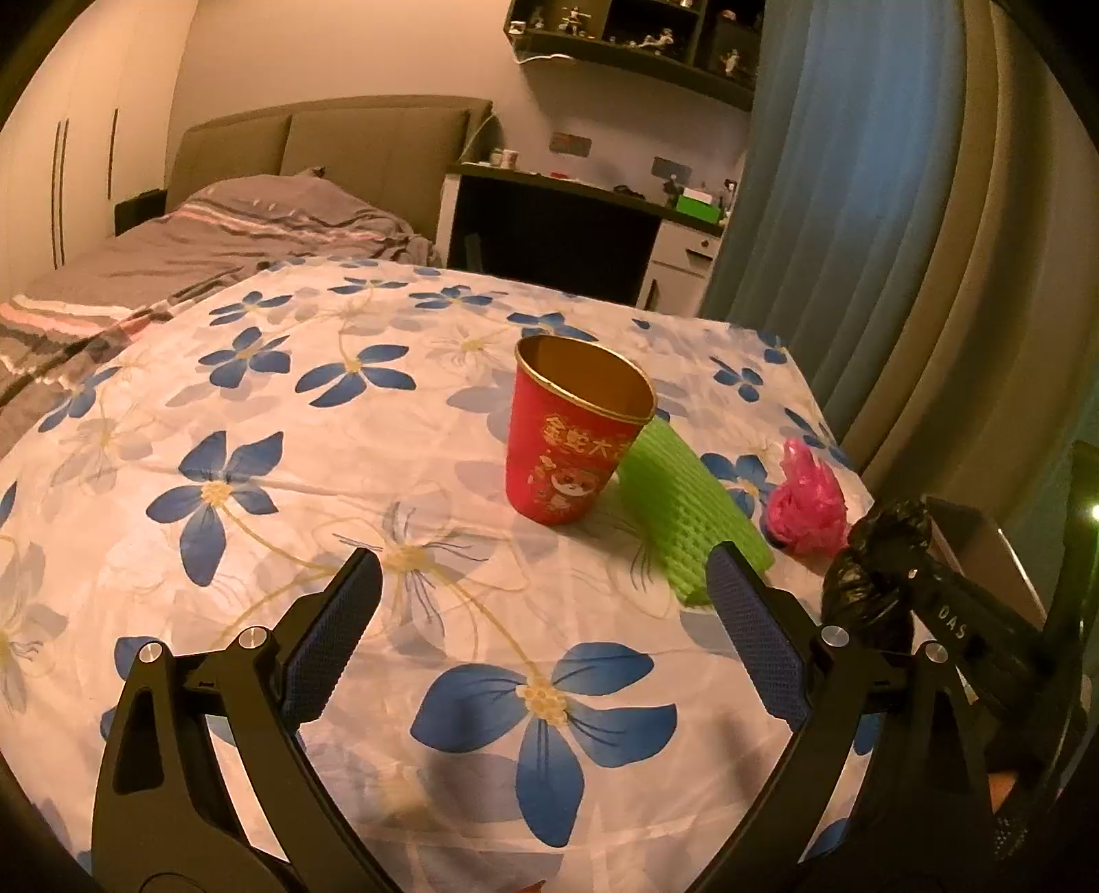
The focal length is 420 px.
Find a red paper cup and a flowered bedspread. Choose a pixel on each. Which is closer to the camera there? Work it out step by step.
Red paper cup: pixel (582, 401), depth ~ 17.5 cm
Flowered bedspread: pixel (532, 714), depth ~ 13.8 cm
Comparison: 13.8 < 17.5
Closer to the camera: flowered bedspread
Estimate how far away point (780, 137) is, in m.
0.797
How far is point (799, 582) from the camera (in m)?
0.221
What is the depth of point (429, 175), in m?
1.341
